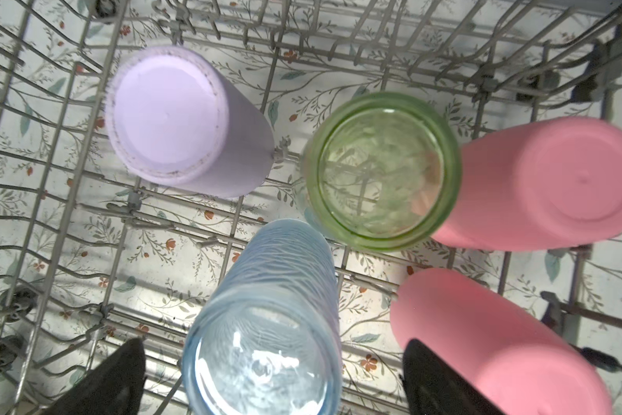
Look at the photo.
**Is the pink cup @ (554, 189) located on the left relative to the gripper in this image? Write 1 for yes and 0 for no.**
0

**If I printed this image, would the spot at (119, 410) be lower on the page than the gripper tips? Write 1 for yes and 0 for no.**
1.

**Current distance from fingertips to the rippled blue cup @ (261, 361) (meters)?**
The rippled blue cup @ (261, 361) is located 0.017 m from the end effector's fingertips.

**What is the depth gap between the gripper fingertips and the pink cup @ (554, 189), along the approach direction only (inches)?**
The pink cup @ (554, 189) lies ahead of the gripper tips, along the gripper axis, by 2.1 in.

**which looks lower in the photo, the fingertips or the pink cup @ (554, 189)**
In the photo, the fingertips appear lower than the pink cup @ (554, 189).

